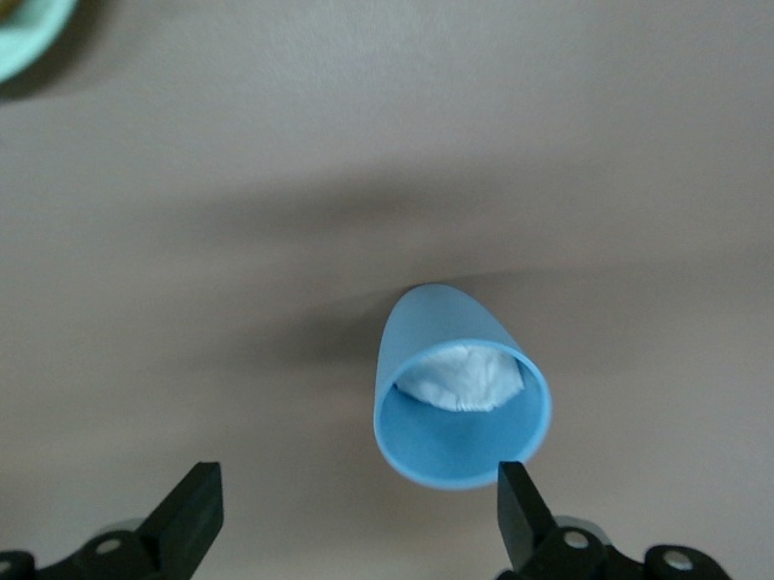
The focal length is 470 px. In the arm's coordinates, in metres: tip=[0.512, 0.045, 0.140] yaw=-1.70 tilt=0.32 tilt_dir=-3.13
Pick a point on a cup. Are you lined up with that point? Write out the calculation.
Cup: pixel (444, 450)
Spot straight below the gripper: (363, 305)
Error right in the image ≈ 0.041 m
Error up in the image ≈ -0.048 m
Image right, in the arm's axes = (cos(yaw), sin(yaw)) = (cos(-1.70), sin(-1.70)) = (-0.129, -0.992)
Image up, in the arm's axes = (-sin(yaw), cos(yaw)) = (0.992, -0.129)
Move = error right × image right + error up × image up = 0.041 × (-0.129, -0.992) + (-0.048) × (0.992, -0.129) = (-0.053, -0.034) m
New position = tip + move = (0.512, 0.045) + (-0.053, -0.034) = (0.459, 0.011) m
Length of the move = √((-0.053)² + (-0.034)²) = 0.063 m
Lined up (within 0.02 m)? 0.063 ≥ 0.02, so no
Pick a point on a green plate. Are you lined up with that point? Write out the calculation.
Green plate: pixel (36, 23)
Spot straight below the gripper: (363, 305)
Error right in the image ≈ -0.146 m
Error up in the image ≈ 0.155 m
Image right, in the arm's axes = (cos(yaw), sin(yaw)) = (cos(-1.70), sin(-1.70)) = (-0.129, -0.992)
Image up, in the arm's axes = (-sin(yaw), cos(yaw)) = (0.992, -0.129)
Move = error right × image right + error up × image up = -0.146 × (-0.129, -0.992) + 0.155 × (0.992, -0.129) = (0.173, 0.125) m
New position = tip + move = (0.512, 0.045) + (0.173, 0.125) = (0.685, 0.170) m
Length of the move = √(0.173² + 0.125²) = 0.213 m
Lined up (within 0.02 m)? 0.213 ≥ 0.02, so no
